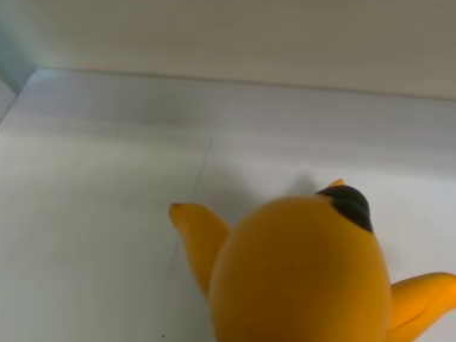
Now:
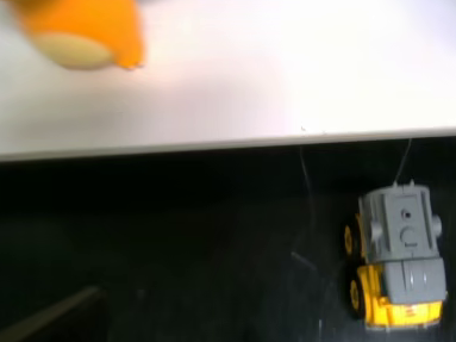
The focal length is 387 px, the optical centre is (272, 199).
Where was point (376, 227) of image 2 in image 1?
out of view
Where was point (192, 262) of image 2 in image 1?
out of view
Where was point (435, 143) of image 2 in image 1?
out of view
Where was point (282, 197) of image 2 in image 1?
out of view
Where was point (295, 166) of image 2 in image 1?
out of view
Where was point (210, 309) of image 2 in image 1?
out of view
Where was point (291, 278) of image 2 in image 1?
out of view
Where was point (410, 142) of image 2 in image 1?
out of view
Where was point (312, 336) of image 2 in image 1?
out of view
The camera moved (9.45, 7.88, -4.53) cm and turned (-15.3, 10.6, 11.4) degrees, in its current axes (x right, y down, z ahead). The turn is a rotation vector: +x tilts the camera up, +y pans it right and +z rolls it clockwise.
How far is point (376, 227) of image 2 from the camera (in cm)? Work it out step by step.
Same point in image 1: out of view, so can't triangulate
Depth ≈ 25.2 cm
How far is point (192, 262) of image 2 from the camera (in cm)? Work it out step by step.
Same point in image 1: out of view, so can't triangulate
Depth ≈ 31.0 cm
